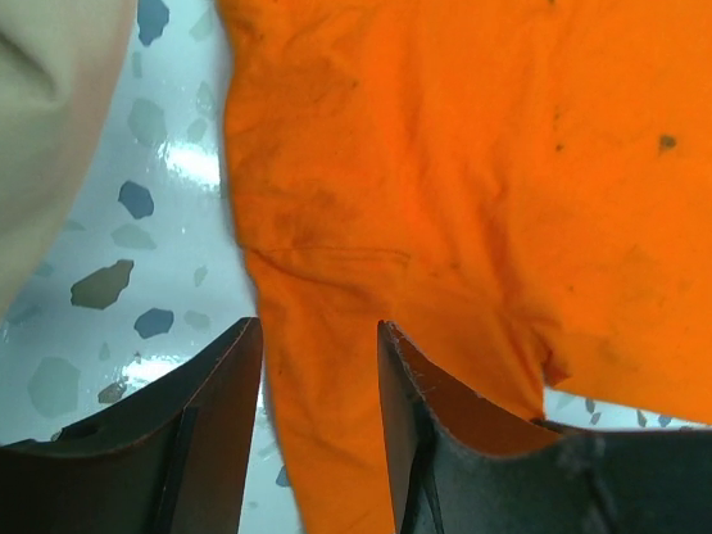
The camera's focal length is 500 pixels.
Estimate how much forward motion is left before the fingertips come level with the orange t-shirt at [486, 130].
6.0 in
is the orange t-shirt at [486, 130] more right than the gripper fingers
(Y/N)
Y
